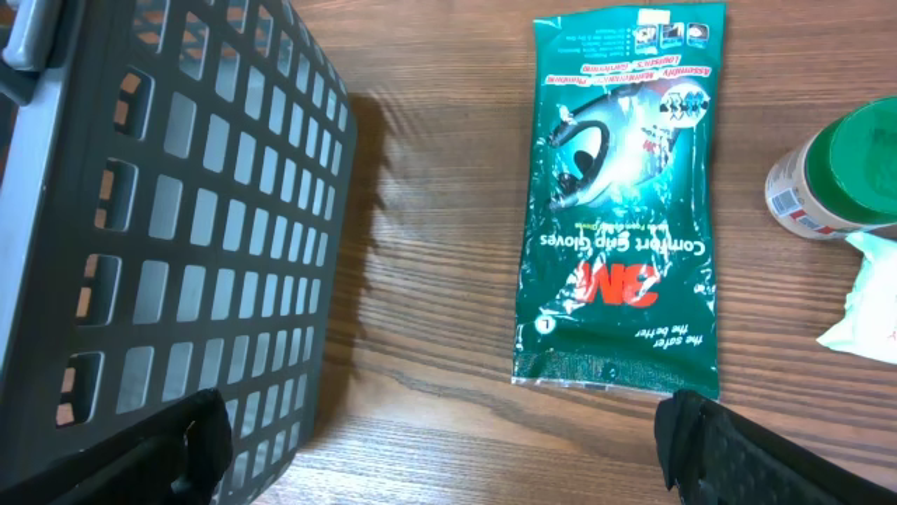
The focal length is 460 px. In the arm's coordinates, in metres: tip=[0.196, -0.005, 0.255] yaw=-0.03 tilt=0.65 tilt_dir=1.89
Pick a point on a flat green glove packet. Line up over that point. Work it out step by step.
Flat green glove packet: pixel (625, 197)
Where the gripper would land: (532, 347)
Offset right in the picture ≈ 0.071 m
Offset up in the picture ≈ 0.111 m
Picture right, in the arm's axes = (cos(yaw), sin(yaw)) = (cos(-0.03), sin(-0.03)) = (1.000, -0.030)
Picture up, in the arm's axes = (-sin(yaw), cos(yaw)) = (0.030, 1.000)
Move = offset right × picture right + offset up × picture up = 0.071 × (1.000, -0.030) + 0.111 × (0.030, 1.000) = (0.074, 0.109) m
New position = tip + move = (0.196, -0.005) + (0.074, 0.109) = (0.270, 0.104) m
Distance to move = √(0.074² + 0.109²) = 0.132 m
Lined up before the move (within 0.02 m)? 0.132 ≥ 0.02, so no
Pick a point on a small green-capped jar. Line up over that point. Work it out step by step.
Small green-capped jar: pixel (841, 177)
Where the gripper would land: (532, 347)
Offset right in the picture ≈ 0.172 m
Offset up in the picture ≈ 0.098 m
Picture right, in the arm's axes = (cos(yaw), sin(yaw)) = (cos(-0.03), sin(-0.03)) = (1.000, -0.030)
Picture up, in the arm's axes = (-sin(yaw), cos(yaw)) = (0.030, 1.000)
Move = offset right × picture right + offset up × picture up = 0.172 × (1.000, -0.030) + 0.098 × (0.030, 1.000) = (0.175, 0.093) m
New position = tip + move = (0.196, -0.005) + (0.175, 0.093) = (0.371, 0.088) m
Distance to move = √(0.175² + 0.093²) = 0.198 m
Lined up before the move (within 0.02 m)? 0.198 ≥ 0.02, so no
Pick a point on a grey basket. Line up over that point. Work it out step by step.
Grey basket: pixel (167, 211)
Where the gripper would land: (532, 347)
Offset right in the picture ≈ -0.137 m
Offset up in the picture ≈ 0.065 m
Picture right, in the arm's axes = (cos(yaw), sin(yaw)) = (cos(-0.03), sin(-0.03)) = (1.000, -0.030)
Picture up, in the arm's axes = (-sin(yaw), cos(yaw)) = (0.030, 1.000)
Move = offset right × picture right + offset up × picture up = -0.137 × (1.000, -0.030) + 0.065 × (0.030, 1.000) = (-0.135, 0.069) m
New position = tip + move = (0.196, -0.005) + (-0.135, 0.069) = (0.061, 0.064) m
Distance to move = √((-0.135)² + 0.069²) = 0.152 m
Lined up before the move (within 0.02 m)? 0.152 ≥ 0.02, so no
